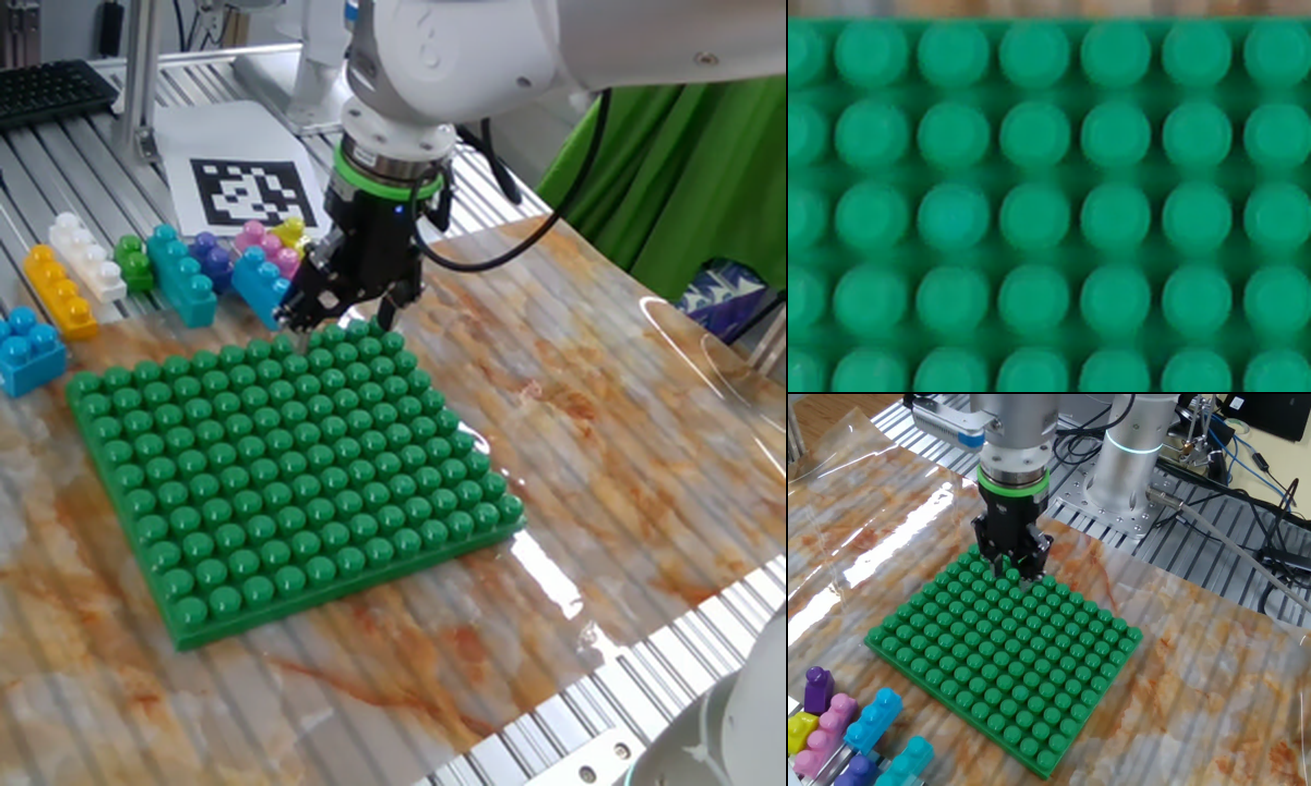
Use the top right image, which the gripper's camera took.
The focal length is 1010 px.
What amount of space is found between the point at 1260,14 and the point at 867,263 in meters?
0.191

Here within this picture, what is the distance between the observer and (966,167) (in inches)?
16.00

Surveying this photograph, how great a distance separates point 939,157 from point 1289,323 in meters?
0.150

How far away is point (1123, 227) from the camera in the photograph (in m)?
0.393

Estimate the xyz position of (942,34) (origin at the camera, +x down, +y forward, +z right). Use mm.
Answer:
(-63, 401, -41)

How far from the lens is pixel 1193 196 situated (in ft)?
1.277

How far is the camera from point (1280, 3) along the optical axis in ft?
1.383

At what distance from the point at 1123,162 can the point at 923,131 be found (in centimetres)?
7.9

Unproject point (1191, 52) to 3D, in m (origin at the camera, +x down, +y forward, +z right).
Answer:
(-0.056, 0.387, 0.054)

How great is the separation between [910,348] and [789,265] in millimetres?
57

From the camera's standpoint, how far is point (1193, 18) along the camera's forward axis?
0.390 metres

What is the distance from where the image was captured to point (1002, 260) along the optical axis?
408 millimetres

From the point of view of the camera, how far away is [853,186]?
1.343ft

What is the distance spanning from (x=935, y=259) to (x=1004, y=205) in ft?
0.119

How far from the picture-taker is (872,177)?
0.415 meters

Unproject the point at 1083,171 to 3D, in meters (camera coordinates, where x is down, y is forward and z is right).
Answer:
(-0.010, 0.404, 0.013)

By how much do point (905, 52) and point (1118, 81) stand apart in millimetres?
85

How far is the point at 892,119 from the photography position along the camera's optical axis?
40.5cm
